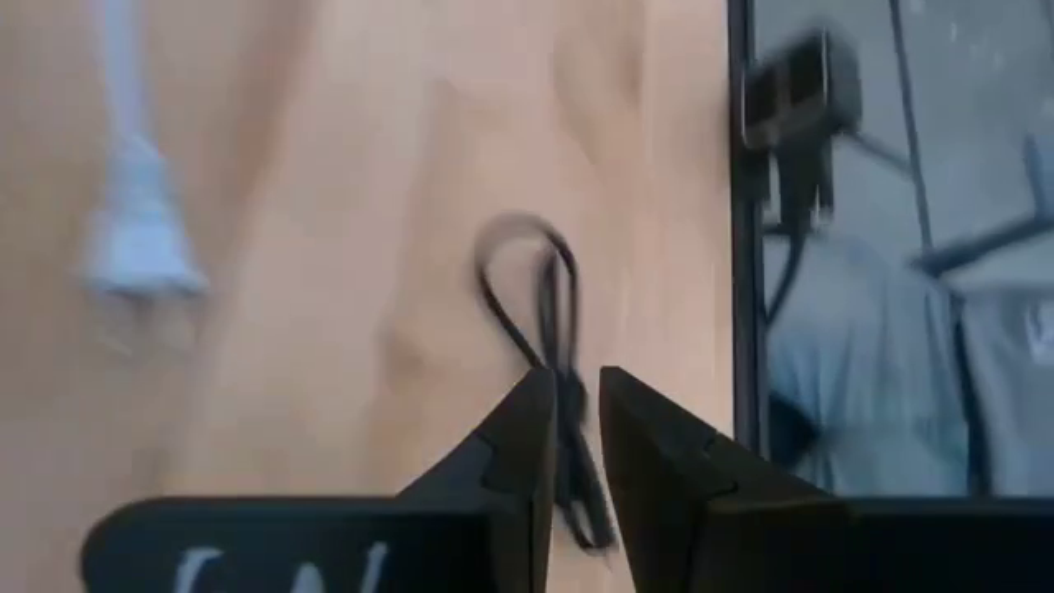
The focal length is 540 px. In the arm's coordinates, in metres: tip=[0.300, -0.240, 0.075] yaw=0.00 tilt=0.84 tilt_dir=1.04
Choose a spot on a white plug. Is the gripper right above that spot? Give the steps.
White plug: at (140, 254)
Going straight down, the gripper lands at: (444, 433)
Offset right in the image ≈ -0.090 m
Offset up in the image ≈ 0.038 m
Image right, in the arm's axes = (cos(yaw), sin(yaw)) = (cos(0.00), sin(0.00)) = (1.000, 0.000)
Image up, in the arm's axes = (-sin(yaw), cos(yaw)) = (0.000, 1.000)
Move = offset right · image right + offset up · image up = -0.090 · (1.000, 0.000) + 0.038 · (0.000, 1.000) = (-0.090, 0.038) m
Goal = tip + move = (0.300, -0.240) + (-0.090, 0.038) = (0.210, -0.202) m
Distance to move = √((-0.090)² + 0.038²) = 0.098 m
Lined up (within 0.02 m)? 0.098 ≥ 0.02, so no
